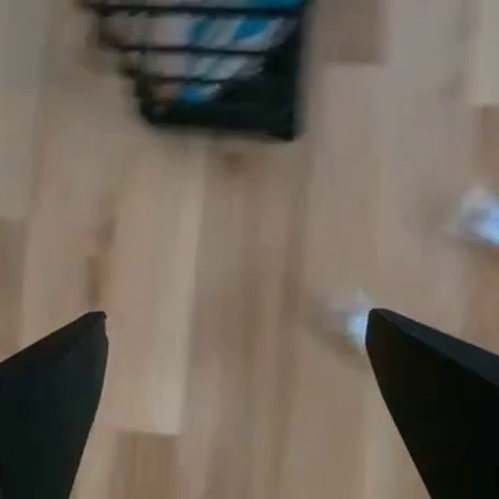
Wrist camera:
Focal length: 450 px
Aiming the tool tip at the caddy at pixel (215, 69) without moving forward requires 4 mm to the left and 61 mm up.
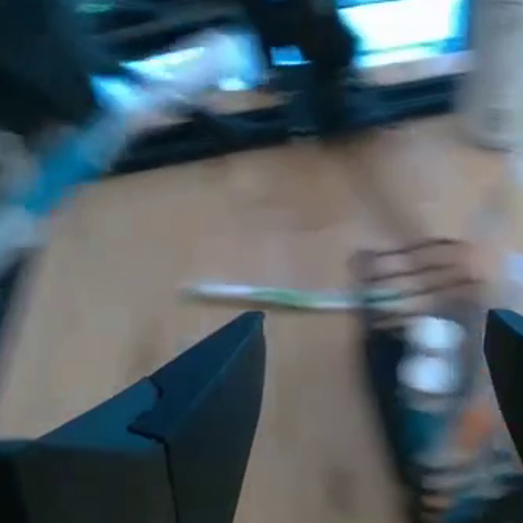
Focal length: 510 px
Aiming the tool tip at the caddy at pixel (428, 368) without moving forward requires 38 mm to the right and 103 mm down.
